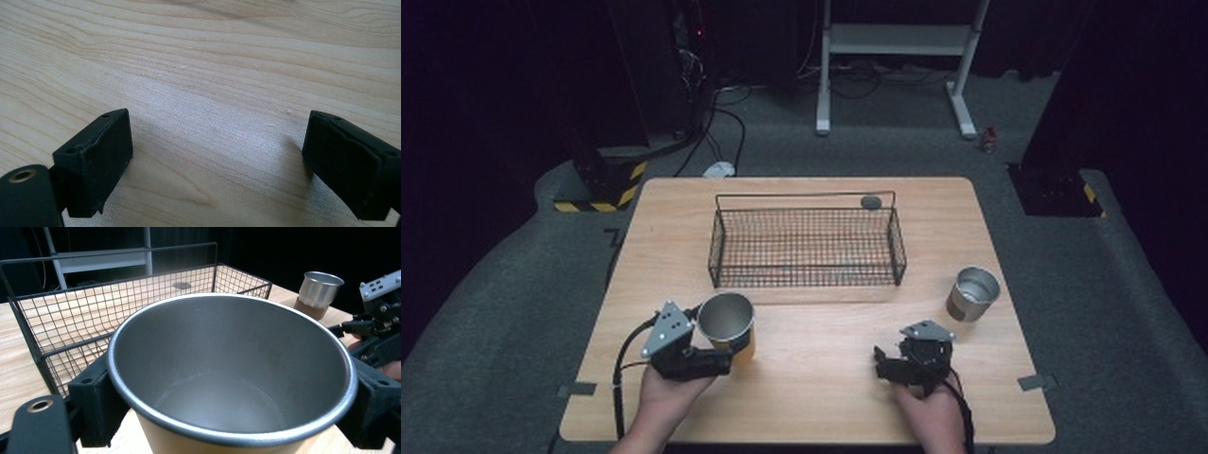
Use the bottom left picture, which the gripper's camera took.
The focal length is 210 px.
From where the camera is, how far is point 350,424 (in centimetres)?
7.0

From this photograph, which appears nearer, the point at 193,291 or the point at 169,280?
the point at 193,291

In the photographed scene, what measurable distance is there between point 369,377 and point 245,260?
1.60 meters

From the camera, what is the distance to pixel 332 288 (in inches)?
15.60

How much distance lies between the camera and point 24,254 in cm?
124.7

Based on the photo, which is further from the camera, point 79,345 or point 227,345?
point 79,345

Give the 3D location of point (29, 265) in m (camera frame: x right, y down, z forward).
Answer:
(-1.048, -0.463, 1.250)

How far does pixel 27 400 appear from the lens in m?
0.23

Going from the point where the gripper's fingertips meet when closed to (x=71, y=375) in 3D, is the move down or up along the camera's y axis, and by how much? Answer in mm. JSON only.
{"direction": "down", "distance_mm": 36}

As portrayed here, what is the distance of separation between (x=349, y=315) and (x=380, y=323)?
24.6cm

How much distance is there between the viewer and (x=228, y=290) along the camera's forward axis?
54.1 cm

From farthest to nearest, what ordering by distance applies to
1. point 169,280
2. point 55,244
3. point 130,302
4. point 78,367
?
1. point 55,244
2. point 169,280
3. point 130,302
4. point 78,367

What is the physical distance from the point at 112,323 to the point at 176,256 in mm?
2255

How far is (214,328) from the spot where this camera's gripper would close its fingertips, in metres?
0.01

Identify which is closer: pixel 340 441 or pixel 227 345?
pixel 227 345

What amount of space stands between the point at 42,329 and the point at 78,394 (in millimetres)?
347

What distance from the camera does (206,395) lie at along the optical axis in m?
0.13

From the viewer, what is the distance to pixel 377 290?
0.25m

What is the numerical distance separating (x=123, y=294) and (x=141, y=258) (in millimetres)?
1582

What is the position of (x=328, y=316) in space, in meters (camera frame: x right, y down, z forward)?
(0.293, -0.056, 0.468)

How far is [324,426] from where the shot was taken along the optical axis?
49mm

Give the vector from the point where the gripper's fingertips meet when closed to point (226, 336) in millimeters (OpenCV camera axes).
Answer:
(5, -9, 3)

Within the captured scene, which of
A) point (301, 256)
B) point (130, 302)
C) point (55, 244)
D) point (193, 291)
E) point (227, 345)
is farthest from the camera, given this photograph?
point (55, 244)

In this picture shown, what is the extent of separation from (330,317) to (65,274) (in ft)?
6.95

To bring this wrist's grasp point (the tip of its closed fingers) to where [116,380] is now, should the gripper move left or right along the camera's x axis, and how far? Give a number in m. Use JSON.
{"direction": "left", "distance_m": 0.033}

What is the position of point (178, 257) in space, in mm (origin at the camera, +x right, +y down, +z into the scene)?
(-265, -982, 2423)

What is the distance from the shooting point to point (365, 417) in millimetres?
64
